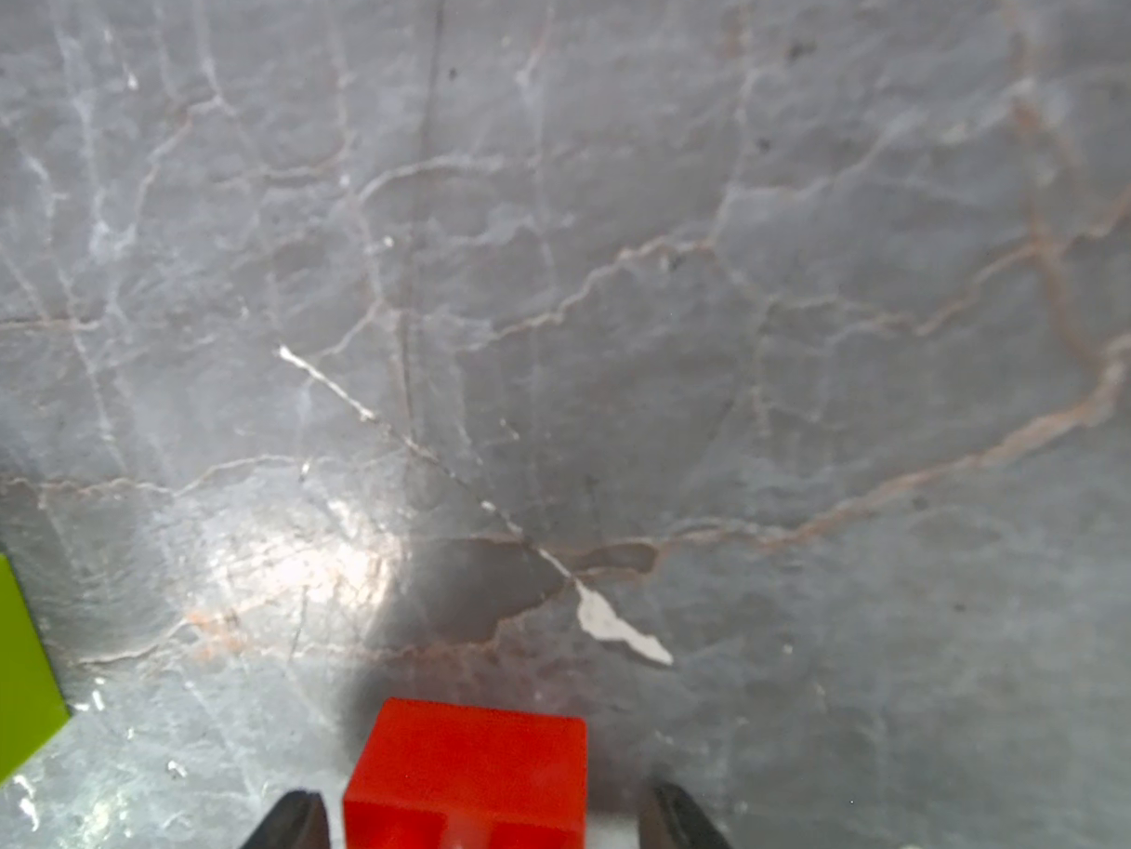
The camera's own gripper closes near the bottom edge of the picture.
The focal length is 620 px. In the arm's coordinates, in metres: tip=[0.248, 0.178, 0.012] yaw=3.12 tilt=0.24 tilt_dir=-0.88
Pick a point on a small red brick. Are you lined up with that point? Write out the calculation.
Small red brick: pixel (468, 824)
Where the gripper would land: (486, 819)
Gap right in the image: about 0.000 m
Gap up in the image: about 0.010 m
Image right, in the arm's axes = (cos(yaw), sin(yaw)) = (cos(3.12), sin(3.12)) = (-1.000, 0.022)
Image up, in the arm's axes = (-sin(yaw), cos(yaw)) = (-0.022, -1.000)
Move = gap right * image right + gap up * image up = 0.000 * (-1.000, 0.022) + 0.010 * (-0.022, -1.000) = (0.000, -0.010) m
Target = tip + move = (0.248, 0.178) + (0.000, -0.010) = (0.248, 0.168) m
Distance to move = sqrt(0.000^2 + (-0.010)^2) = 0.010 m
Lined up (within 0.02 m)? 0.010 < 0.02, so yes
